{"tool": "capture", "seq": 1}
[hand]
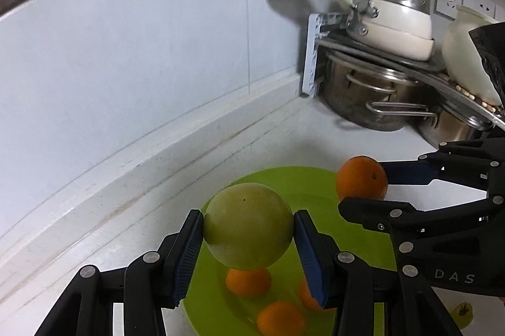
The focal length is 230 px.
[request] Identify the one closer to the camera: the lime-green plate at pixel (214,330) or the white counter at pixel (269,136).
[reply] the lime-green plate
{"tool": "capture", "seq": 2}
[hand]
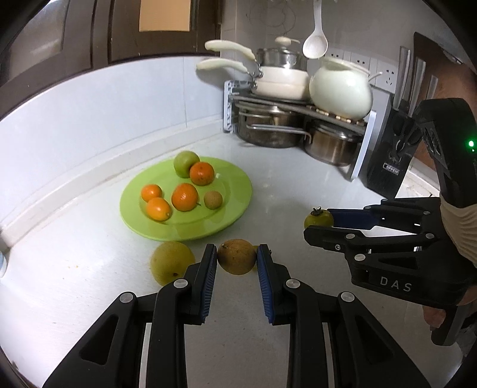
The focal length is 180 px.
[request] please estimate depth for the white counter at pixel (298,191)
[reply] 327 millimetres
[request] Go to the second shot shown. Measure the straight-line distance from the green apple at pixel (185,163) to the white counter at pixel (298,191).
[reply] 212 millimetres
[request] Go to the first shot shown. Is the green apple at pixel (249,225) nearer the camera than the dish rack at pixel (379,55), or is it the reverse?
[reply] the green apple
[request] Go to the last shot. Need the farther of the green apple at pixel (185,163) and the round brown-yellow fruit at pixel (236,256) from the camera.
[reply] the green apple
